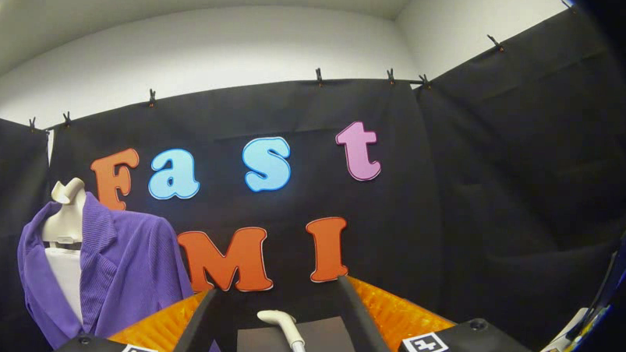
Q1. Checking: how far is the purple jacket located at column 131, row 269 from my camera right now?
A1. Around 12.2 in

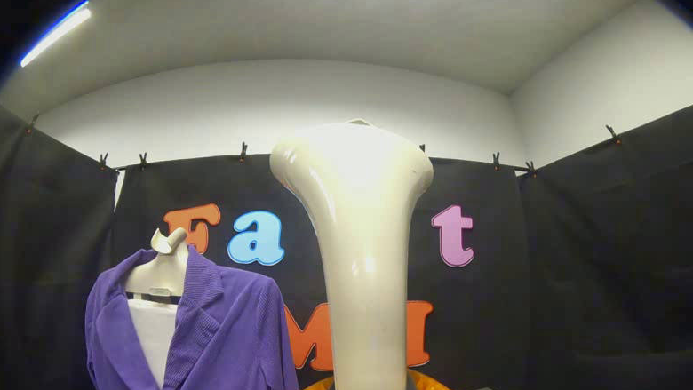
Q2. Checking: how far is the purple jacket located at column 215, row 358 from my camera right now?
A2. Around 15.0 in

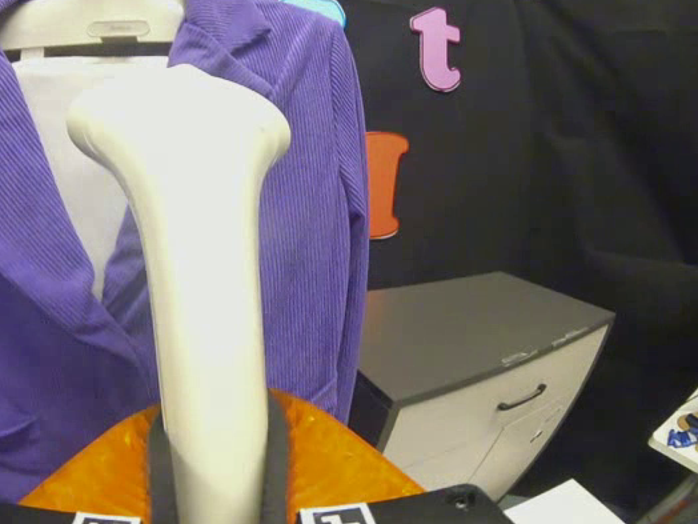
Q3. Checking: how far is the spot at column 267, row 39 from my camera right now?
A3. Around 12.2 in

